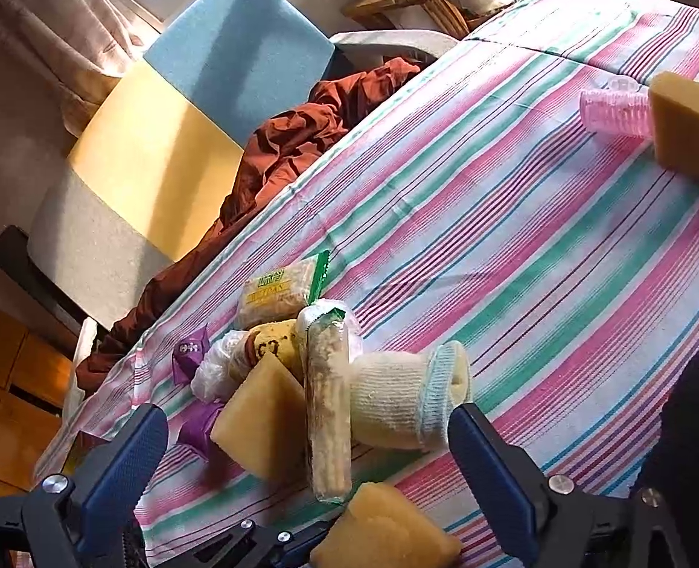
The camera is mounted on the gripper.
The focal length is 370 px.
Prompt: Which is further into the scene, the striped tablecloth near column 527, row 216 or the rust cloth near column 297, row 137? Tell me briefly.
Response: The rust cloth, I'd say.

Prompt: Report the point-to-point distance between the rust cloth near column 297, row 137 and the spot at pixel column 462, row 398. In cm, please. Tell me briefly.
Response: The distance is about 57.5 centimetres.

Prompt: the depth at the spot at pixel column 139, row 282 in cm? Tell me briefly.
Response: 100.8 centimetres, roughly.

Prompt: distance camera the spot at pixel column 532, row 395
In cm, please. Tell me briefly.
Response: 17.4 centimetres or so.

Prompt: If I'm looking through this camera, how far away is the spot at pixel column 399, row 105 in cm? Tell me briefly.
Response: The spot at pixel column 399, row 105 sits about 43.2 centimetres away.

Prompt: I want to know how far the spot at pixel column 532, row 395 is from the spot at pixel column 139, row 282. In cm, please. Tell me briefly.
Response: Around 111.8 centimetres, point to point.

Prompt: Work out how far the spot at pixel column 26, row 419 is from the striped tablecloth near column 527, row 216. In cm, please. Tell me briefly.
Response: I'd say 159.7 centimetres.

